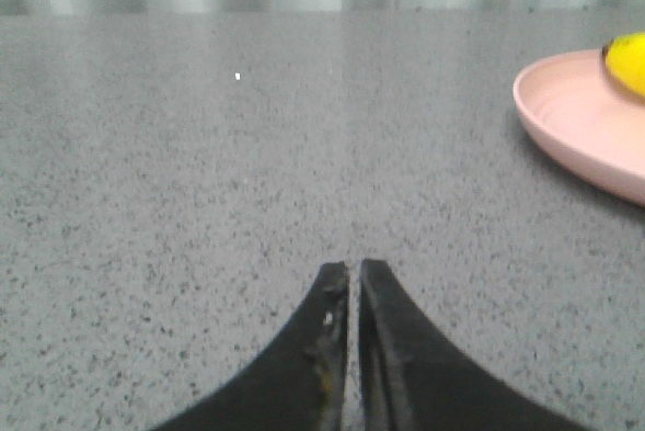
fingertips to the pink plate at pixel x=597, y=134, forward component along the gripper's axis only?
The pink plate at pixel x=597, y=134: 21.4 centimeters.
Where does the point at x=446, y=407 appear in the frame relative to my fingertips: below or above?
The point at x=446, y=407 appears below the fingertips in the frame.
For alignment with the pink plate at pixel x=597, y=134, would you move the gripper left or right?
Pretty sure it's right.
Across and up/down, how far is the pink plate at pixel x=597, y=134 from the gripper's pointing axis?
The gripper should go 15.1 centimeters right and 2.1 centimeters down.
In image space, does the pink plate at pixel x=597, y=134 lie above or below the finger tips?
In the picture, the pink plate at pixel x=597, y=134 is above the finger tips.
